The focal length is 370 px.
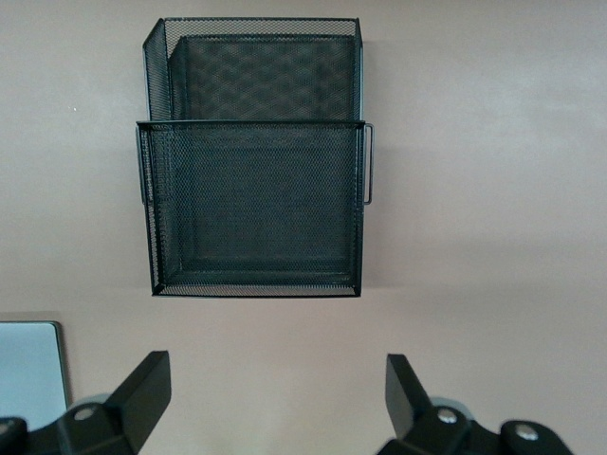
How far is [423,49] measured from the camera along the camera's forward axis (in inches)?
20.40

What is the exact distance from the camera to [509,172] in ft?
1.795

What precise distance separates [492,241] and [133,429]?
1.865 feet

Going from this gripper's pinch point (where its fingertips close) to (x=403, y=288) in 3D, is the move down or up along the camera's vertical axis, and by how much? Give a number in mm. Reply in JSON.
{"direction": "down", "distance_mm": 35}

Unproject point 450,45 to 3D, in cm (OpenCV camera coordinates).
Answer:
(20.4, -26.1, 51.7)

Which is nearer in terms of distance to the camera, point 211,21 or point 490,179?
point 211,21

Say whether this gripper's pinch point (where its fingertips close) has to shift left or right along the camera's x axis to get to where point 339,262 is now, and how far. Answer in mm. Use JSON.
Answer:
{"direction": "right", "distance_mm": 62}

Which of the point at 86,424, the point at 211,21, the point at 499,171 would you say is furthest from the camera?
the point at 499,171

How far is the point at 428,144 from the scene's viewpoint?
21.35 inches

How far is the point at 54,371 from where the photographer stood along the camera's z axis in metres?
0.608

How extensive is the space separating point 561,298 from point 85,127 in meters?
0.782

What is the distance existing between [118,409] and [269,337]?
1.647 feet

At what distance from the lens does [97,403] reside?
0.112 m

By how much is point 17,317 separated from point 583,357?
3.066 feet

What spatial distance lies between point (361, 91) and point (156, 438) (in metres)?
0.658

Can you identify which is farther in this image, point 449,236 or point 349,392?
point 349,392

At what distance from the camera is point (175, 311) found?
1.948ft

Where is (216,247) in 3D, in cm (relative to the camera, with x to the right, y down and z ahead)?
(-13.7, 2.9, 56.4)

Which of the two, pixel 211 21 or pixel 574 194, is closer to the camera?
pixel 211 21

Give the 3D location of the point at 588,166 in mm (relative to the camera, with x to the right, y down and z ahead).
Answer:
(423, -94, 544)

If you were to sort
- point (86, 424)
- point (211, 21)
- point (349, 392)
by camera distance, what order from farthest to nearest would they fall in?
point (349, 392) → point (211, 21) → point (86, 424)

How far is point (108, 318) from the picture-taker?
0.597 m

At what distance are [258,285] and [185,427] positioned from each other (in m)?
0.366

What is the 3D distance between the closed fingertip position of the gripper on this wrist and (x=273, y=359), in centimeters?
47.2

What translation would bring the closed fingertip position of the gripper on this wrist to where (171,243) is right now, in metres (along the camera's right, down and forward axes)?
(-0.166, -0.041, 0.317)

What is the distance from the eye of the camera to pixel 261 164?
539mm

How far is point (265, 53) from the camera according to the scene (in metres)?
0.520
